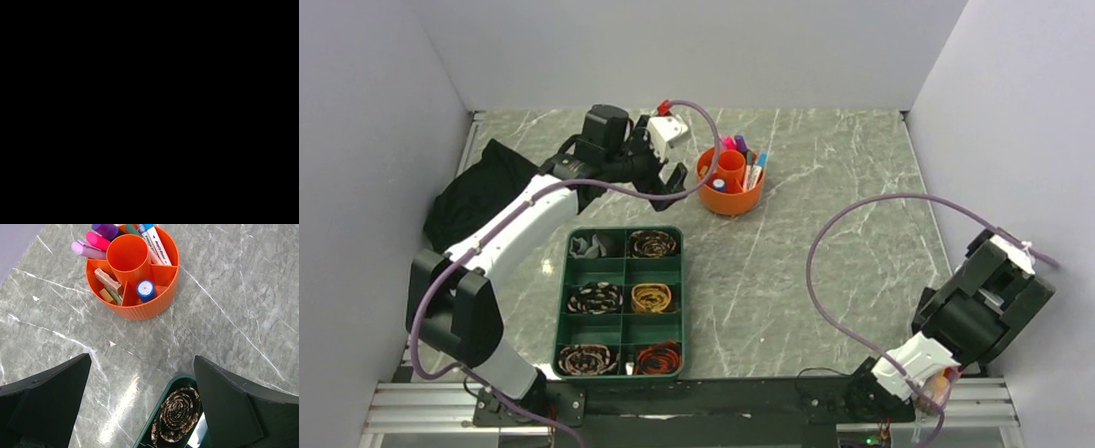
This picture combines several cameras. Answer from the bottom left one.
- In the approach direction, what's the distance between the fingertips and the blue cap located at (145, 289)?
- Something like 14.6 cm.
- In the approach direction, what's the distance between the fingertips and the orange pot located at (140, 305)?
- Something like 12.5 cm.
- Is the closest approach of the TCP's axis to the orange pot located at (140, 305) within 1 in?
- No.
